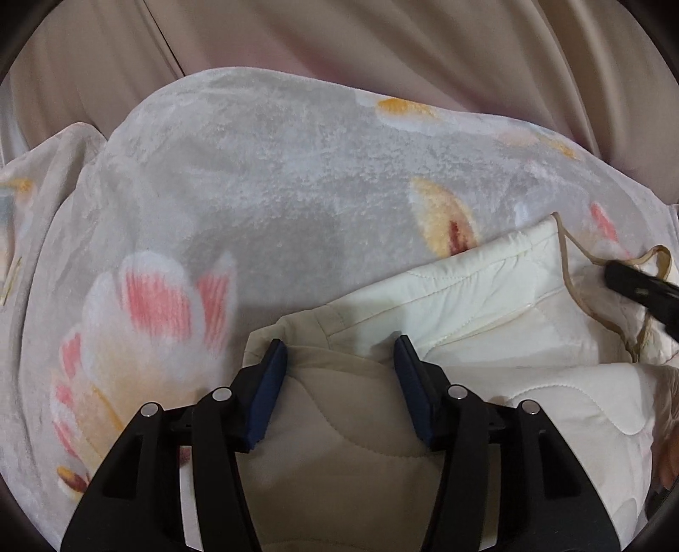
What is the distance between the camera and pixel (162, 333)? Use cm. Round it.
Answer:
12
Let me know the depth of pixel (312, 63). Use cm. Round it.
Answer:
19
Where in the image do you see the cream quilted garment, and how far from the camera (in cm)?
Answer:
(476, 297), 12 cm
